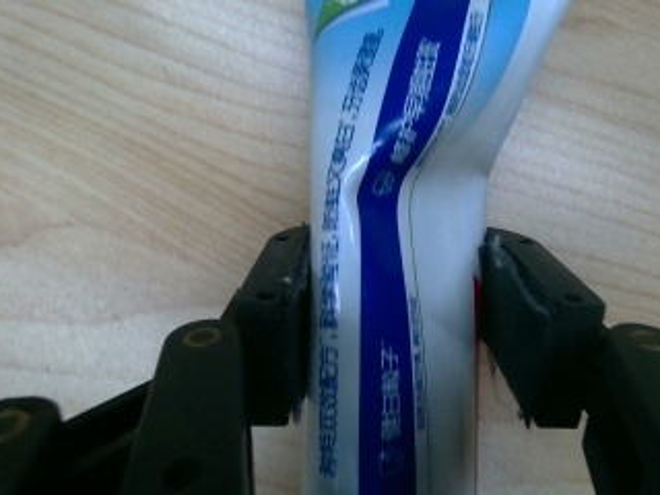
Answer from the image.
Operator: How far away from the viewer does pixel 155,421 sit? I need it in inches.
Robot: The camera is 2.2 in from pixel 155,421.
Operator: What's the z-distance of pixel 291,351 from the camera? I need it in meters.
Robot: Somewhere near 0.077 m.
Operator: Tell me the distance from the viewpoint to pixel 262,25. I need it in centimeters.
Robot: 11.1 cm, roughly.
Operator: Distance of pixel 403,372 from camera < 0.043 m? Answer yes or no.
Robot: no
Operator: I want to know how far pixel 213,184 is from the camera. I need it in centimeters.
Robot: Somewhere near 11.1 cm.
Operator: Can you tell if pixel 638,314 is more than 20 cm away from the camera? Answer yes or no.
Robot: no
